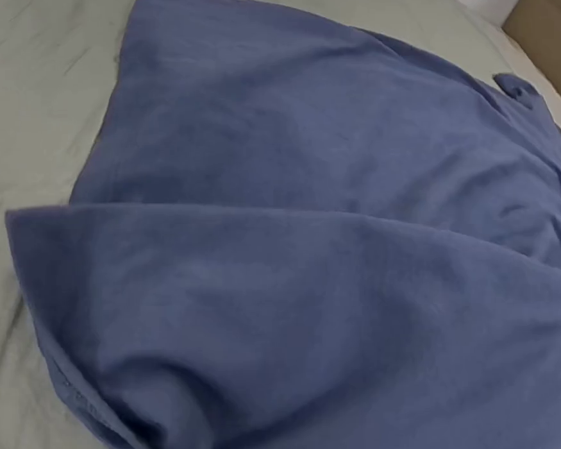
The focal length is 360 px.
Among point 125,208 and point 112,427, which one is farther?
point 125,208

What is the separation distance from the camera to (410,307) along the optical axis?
0.151 meters

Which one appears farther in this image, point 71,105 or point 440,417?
point 71,105

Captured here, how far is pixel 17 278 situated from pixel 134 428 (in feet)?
0.228

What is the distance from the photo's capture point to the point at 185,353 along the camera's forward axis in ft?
0.351

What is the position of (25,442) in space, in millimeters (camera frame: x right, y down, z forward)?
(-77, 66, 78)

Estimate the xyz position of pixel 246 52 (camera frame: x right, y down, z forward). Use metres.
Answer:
(-0.016, -0.114, 0.227)

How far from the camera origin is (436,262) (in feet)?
0.549

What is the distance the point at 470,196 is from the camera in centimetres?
23.0

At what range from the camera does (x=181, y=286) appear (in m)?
0.119

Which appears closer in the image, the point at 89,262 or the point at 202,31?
the point at 89,262

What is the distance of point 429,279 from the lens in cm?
16.3

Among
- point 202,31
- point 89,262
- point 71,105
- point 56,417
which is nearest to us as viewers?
point 56,417

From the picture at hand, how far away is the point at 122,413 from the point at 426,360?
12.4cm

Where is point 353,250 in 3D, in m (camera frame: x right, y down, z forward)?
(0.030, 0.010, 0.149)

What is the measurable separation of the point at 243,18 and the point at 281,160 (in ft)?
0.499

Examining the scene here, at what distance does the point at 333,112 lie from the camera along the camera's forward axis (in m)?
0.223

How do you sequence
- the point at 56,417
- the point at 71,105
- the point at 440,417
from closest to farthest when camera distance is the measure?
the point at 56,417 → the point at 440,417 → the point at 71,105

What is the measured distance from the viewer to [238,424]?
0.349 ft

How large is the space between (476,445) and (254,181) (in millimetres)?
159

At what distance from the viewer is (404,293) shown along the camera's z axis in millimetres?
151

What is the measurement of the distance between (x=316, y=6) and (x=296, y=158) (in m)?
0.266

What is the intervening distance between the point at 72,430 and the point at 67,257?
6.0 centimetres
